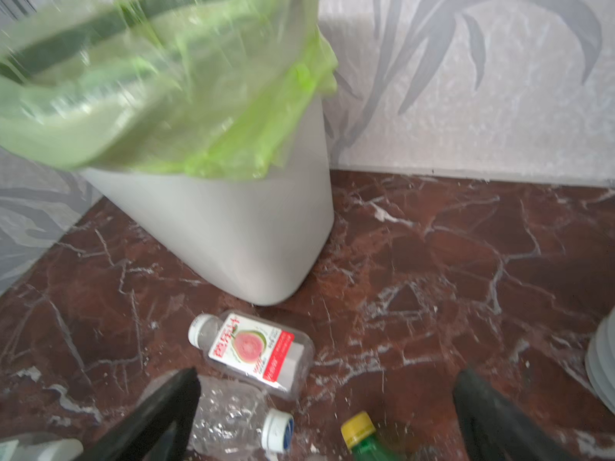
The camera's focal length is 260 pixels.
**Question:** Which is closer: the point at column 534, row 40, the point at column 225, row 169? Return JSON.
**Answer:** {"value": "point at column 225, row 169"}

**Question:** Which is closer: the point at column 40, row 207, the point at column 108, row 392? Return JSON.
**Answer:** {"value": "point at column 108, row 392"}

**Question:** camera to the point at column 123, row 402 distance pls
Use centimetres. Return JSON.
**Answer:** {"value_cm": 35.0}

